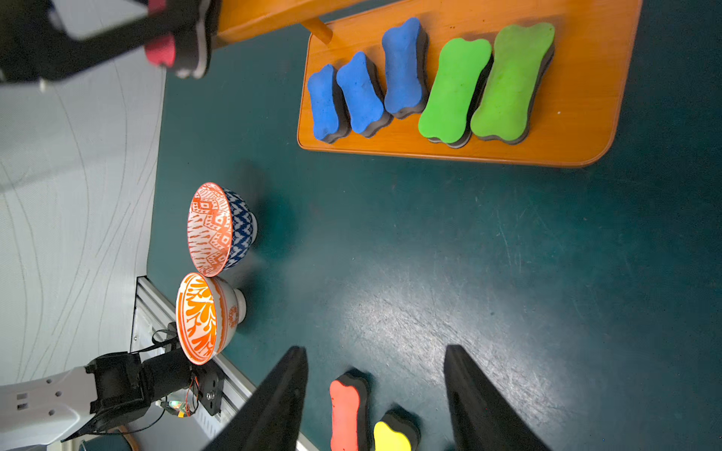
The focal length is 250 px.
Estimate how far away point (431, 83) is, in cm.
22.7
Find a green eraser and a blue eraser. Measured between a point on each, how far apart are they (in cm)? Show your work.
Green eraser: at (522, 46), depth ~ 17.0 cm
Blue eraser: at (357, 77), depth ~ 24.5 cm
Difference in the image plane ~ 11.6 cm
Depth difference = 24.5 - 17.0 = 7.5 cm
Total distance = sqrt(difference in the image plane**2 + depth difference**2) = sqrt(11.6**2 + 7.5**2) = 13.8 cm
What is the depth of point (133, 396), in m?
0.365
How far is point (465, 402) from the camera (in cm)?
7.5
